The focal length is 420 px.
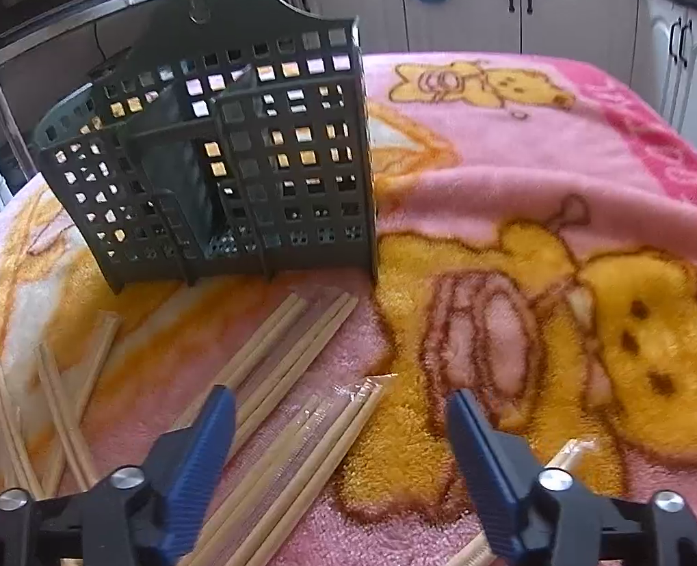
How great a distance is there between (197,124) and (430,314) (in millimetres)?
139

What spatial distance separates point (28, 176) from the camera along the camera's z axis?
25.66 inches

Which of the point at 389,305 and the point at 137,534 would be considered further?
the point at 389,305

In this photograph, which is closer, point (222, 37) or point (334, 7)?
point (222, 37)

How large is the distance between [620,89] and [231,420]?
559mm

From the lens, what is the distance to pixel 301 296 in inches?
8.56

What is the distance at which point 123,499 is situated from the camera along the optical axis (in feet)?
0.210

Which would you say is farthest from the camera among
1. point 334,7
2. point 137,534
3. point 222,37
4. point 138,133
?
point 334,7

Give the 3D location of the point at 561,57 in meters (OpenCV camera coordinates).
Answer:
(0.732, -0.779, 1.156)

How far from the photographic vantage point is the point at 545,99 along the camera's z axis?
0.387 metres

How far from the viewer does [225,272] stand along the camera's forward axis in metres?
0.235

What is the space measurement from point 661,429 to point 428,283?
0.137 m

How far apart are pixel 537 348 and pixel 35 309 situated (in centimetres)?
32.4

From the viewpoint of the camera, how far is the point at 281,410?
17.1 cm

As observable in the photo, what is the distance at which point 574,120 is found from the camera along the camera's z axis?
0.343 metres

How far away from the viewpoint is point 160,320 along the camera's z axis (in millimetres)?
220

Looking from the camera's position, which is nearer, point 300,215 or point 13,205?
point 300,215

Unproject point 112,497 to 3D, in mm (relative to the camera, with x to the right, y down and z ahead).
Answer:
(-45, 41, 64)

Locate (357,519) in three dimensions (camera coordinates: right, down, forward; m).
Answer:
(0.003, 0.085, 0.134)

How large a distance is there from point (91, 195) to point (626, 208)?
321mm

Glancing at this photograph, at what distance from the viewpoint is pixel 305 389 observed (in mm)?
177

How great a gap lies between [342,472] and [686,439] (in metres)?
0.149

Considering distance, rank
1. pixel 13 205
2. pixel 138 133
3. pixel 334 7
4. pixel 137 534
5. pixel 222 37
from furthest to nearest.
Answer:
pixel 334 7 → pixel 13 205 → pixel 222 37 → pixel 138 133 → pixel 137 534
